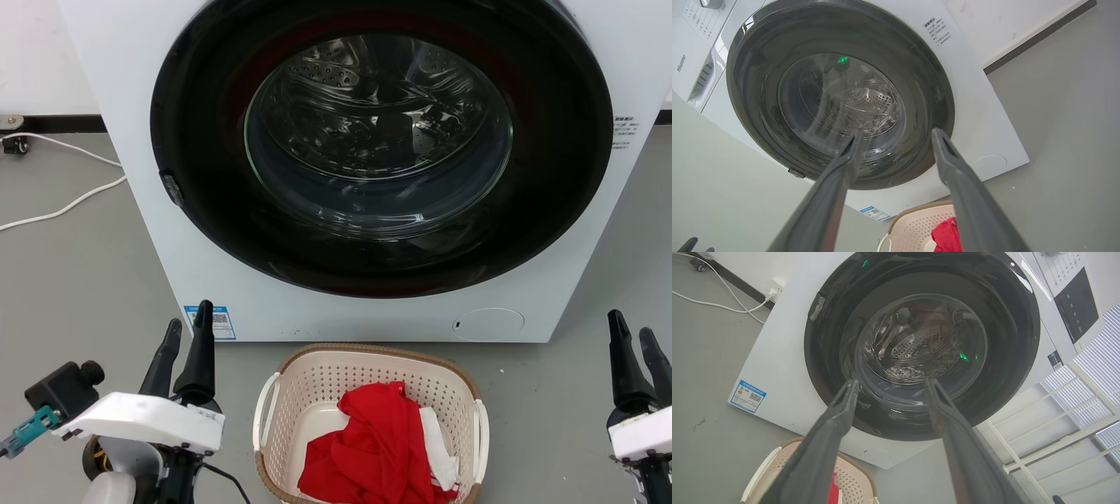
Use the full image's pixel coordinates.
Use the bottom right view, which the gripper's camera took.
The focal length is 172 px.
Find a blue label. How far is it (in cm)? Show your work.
Pixel: (748, 396)
Edge pixels: (734, 391), (759, 403)
Span in the image = sqrt((759 - 734)^2 + (403 - 391)^2) = 28 px
Actual span: about 7.3 cm
Distance from the camera = focal length * actual span / span in the image = 172 * 7.3 / 28 = 44.8 cm
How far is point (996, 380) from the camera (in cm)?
41.6
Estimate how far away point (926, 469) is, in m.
0.938
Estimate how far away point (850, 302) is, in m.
0.312
